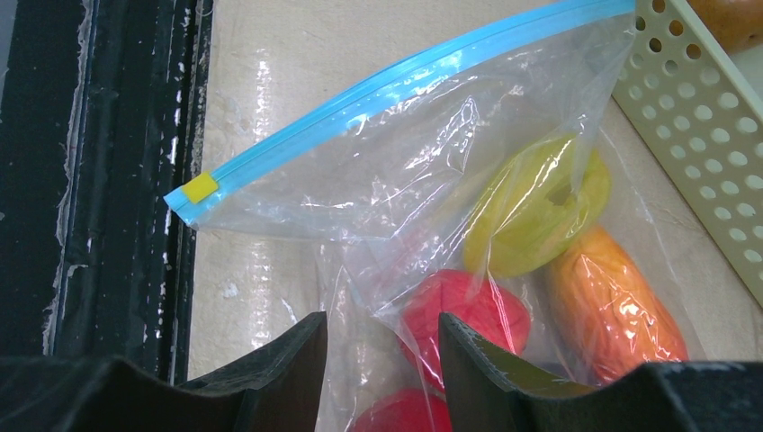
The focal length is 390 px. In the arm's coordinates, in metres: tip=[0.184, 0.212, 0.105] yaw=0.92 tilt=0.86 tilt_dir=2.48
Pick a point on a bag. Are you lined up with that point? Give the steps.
Bag: at (441, 184)
Going straight down, the gripper lands at: (380, 305)
Gap right in the picture ≈ 0.029 m
Gap up in the picture ≈ 0.059 m
Picture right, in the arm's axes = (cos(yaw), sin(yaw)) = (cos(0.92), sin(0.92)) = (0.606, 0.796)
Picture up, in the arm's axes = (-sin(yaw), cos(yaw)) = (-0.796, 0.606)
Move = gap right · picture right + gap up · picture up = 0.029 · (0.606, 0.796) + 0.059 · (-0.796, 0.606) = (-0.029, 0.059) m
New position = tip + move = (0.184, 0.212) + (-0.029, 0.059) = (0.155, 0.271) m
Distance to move = √((-0.029)² + 0.059²) = 0.066 m
Lined up (within 0.02 m)? 0.066 ≥ 0.02, so no
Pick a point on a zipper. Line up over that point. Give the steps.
Zipper: at (401, 81)
Going straight down, the gripper lands at: (380, 305)
Gap right in the picture ≈ 0.008 m
Gap up in the picture ≈ 0.094 m
Picture right, in the arm's axes = (cos(yaw), sin(yaw)) = (cos(0.92), sin(0.92)) = (0.606, 0.796)
Picture up, in the arm's axes = (-sin(yaw), cos(yaw)) = (-0.796, 0.606)
Move = gap right · picture right + gap up · picture up = 0.008 · (0.606, 0.796) + 0.094 · (-0.796, 0.606) = (-0.070, 0.063) m
New position = tip + move = (0.184, 0.212) + (-0.070, 0.063) = (0.114, 0.275) m
Distance to move = √((-0.070)² + 0.063²) = 0.094 m
Lined up before the move (within 0.02 m)? 0.094 ≥ 0.02, so no
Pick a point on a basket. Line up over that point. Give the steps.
Basket: at (687, 99)
Going straight down, the gripper lands at: (380, 305)
Gap right in the picture ≈ 0.167 m
Gap up in the picture ≈ 0.109 m
Picture right, in the arm's axes = (cos(yaw), sin(yaw)) = (cos(0.92), sin(0.92)) = (0.606, 0.796)
Picture up, in the arm's axes = (-sin(yaw), cos(yaw)) = (-0.796, 0.606)
Move = gap right · picture right + gap up · picture up = 0.167 · (0.606, 0.796) + 0.109 · (-0.796, 0.606) = (0.014, 0.199) m
New position = tip + move = (0.184, 0.212) + (0.014, 0.199) = (0.198, 0.411) m
Distance to move = √(0.014² + 0.199²) = 0.199 m
Lined up before the move (within 0.02 m)? 0.199 ≥ 0.02, so no
